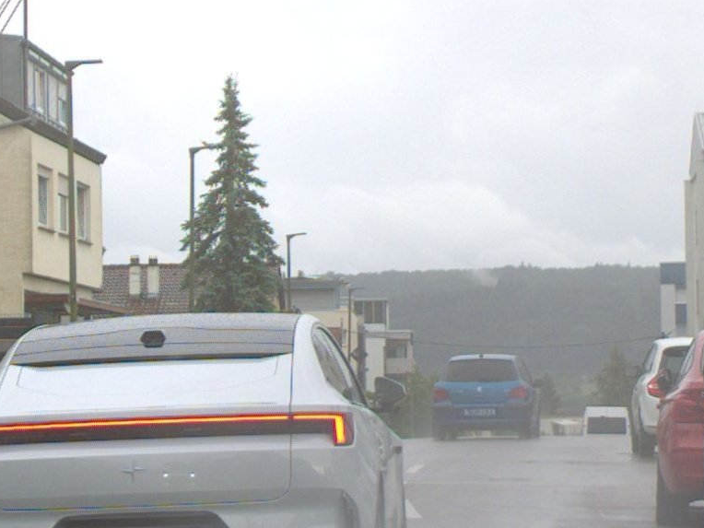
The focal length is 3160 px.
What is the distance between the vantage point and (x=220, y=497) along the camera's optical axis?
12553 millimetres

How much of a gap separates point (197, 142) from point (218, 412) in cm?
109

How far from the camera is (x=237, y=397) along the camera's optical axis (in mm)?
12973

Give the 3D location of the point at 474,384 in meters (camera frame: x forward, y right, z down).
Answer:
(54.33, 2.10, 2.05)

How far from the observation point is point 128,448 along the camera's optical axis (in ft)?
41.5

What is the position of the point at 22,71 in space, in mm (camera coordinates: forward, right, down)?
(70305, -7356, -4270)

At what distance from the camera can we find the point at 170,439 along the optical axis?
498 inches

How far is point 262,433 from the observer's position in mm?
12717

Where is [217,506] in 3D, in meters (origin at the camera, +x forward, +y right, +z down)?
(12.60, -0.53, 0.96)

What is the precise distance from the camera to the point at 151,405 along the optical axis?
41.9 ft

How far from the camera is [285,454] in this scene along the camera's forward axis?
41.5 feet

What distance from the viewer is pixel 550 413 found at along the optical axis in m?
54.2

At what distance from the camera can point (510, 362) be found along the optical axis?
54578mm
